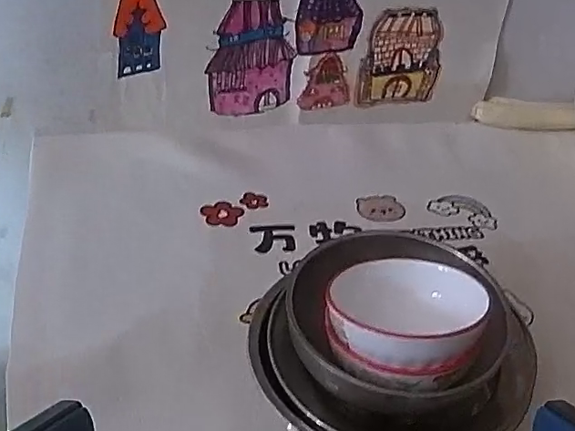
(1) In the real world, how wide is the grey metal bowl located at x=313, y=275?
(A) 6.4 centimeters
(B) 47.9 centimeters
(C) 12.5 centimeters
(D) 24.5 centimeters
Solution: C
